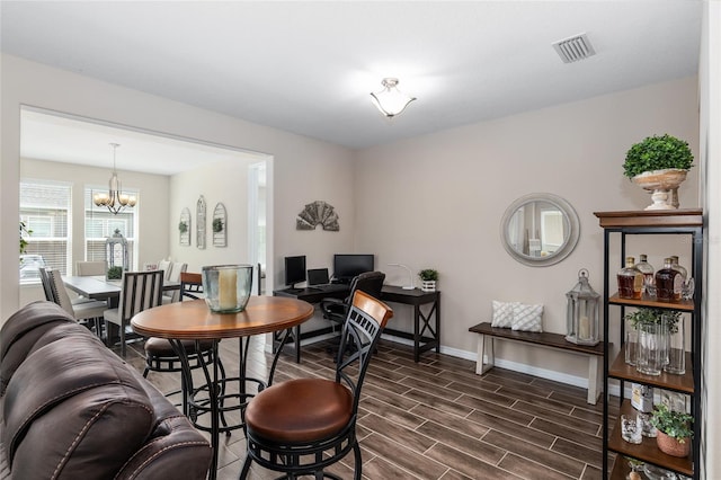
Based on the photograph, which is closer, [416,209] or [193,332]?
[193,332]

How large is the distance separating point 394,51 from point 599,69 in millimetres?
1573

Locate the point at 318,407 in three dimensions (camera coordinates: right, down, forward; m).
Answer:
(-0.18, 0.72, 1.55)

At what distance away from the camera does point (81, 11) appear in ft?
6.76

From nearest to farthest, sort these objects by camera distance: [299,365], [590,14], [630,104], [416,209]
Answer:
[590,14] < [630,104] < [299,365] < [416,209]

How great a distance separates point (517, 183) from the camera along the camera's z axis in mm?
3701

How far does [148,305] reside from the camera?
4.12 meters

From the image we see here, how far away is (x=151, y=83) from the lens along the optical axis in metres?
2.99

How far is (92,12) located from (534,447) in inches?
148

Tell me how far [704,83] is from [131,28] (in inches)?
122

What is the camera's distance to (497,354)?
383 cm

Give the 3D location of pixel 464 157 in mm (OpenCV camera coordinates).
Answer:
(1177, -935, 4082)

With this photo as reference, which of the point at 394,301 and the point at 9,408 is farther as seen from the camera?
the point at 394,301

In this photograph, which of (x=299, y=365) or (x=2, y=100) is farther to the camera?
(x=299, y=365)

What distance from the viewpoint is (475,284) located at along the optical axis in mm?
3980

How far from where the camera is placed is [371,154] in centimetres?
502

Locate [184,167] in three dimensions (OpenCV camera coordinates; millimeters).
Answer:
(-3235, -1333, 6633)

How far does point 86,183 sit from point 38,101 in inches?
180

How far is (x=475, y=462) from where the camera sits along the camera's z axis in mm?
2191

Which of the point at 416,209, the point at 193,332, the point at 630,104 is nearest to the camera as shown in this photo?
the point at 193,332

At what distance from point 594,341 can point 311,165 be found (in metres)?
3.58

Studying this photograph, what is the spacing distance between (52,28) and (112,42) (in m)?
0.31

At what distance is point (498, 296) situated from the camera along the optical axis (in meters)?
3.80
